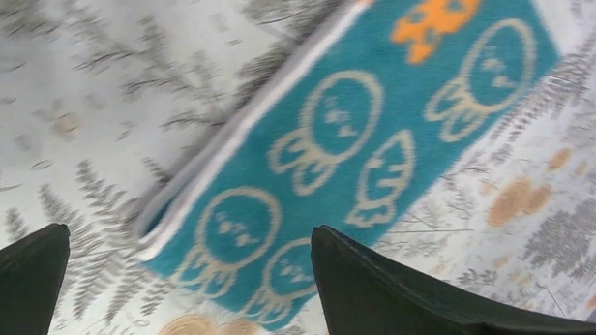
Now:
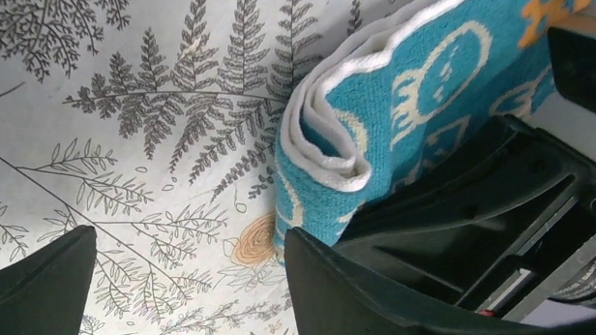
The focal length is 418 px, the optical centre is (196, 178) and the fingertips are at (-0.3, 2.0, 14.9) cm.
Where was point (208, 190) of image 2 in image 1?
[100, 319]
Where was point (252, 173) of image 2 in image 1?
[135, 298]
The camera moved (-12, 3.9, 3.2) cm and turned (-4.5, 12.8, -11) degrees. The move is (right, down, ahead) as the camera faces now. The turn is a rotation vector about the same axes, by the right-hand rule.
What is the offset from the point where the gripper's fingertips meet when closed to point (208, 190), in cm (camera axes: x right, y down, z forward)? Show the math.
In image 1: (100, 319)
Lens distortion: small
Without the rotation = (100, 319) rotated by (4.5, -12.8, 11) degrees = (-26, 263)
Disparity in x = -26 − 208 = -234 px
Pixels from centre = -26 − 196 = -222 px
Depth = (focal length × move right − pixels from centre × move ahead) / disparity = (418 × (-12) − (-222) × 3.2) / (-234) = (-5016 − (-710.4)) / (-234) = -4305.6 / (-234) = 18.4 cm
Right of the camera = (x − centre x) × depth / focal length = (208 − 196) × 18.4 / 418 = 0.5 cm
Down from the camera = (y − centre y) × depth / focal length = (190 − 178) × 18.4 / 418 = 0.5 cm
From the fingertips = (right, down, depth) − fingertips = (0.5, 0.5, 18.4) − (-0.3, 2.0, 14.9) = (0.8, -1.5, 3.5) cm
Would closing now pinch that exact spot? no
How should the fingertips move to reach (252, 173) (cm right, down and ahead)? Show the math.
In image 1: (135, 298)
Lens distortion: small
Without the rotation = (135, 298) rotated by (4.5, -12.8, 11) degrees = (17, 246)
Disparity in x = 17 − 252 = -235 px
Pixels from centre = 17 − 196 = -179 px
Depth = (focal length × move right − pixels from centre × move ahead) / disparity = (418 × (-12) − (-179) × 3.2) / (-235) = (-5016 − (-572.8)) / (-235) = -4443.2 / (-235) = 18.9 cm
Right of the camera = (x − centre x) × depth / focal length = (252 − 196) × 18.9 / 418 = 2.5 cm
Down from the camera = (y − centre y) × depth / focal length = (173 − 178) × 18.9 / 418 = -0.2 cm
From the fingertips = (right, down, depth) − fingertips = (2.5, -0.2, 18.9) − (-0.3, 2.0, 14.9) = (2.8, -2.2, 4.0) cm
Would closing now pinch that exact spot? no
